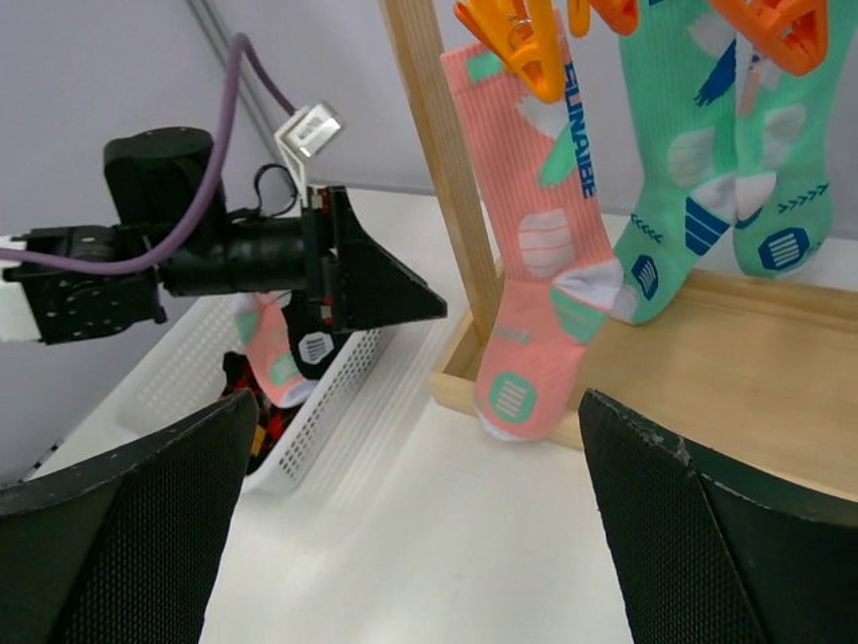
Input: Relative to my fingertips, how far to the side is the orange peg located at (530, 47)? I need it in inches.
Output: right 2.2 inches
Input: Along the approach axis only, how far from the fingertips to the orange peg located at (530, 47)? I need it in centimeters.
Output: 20.2 centimeters
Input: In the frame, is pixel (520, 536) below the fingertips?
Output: yes
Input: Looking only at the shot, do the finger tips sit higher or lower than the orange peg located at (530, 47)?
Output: lower
